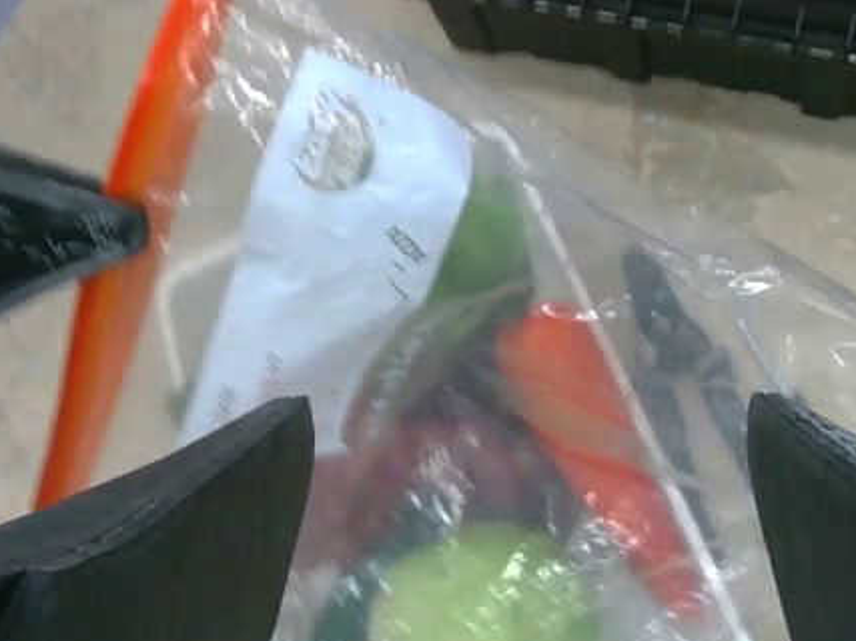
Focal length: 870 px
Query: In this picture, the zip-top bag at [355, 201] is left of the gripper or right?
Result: left
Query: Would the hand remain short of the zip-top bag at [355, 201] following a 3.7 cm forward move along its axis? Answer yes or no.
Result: yes
